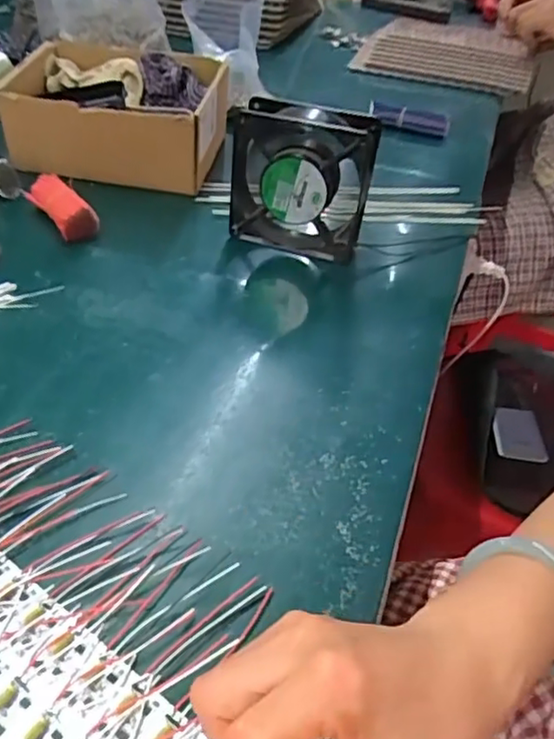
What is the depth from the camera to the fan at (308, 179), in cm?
56.0
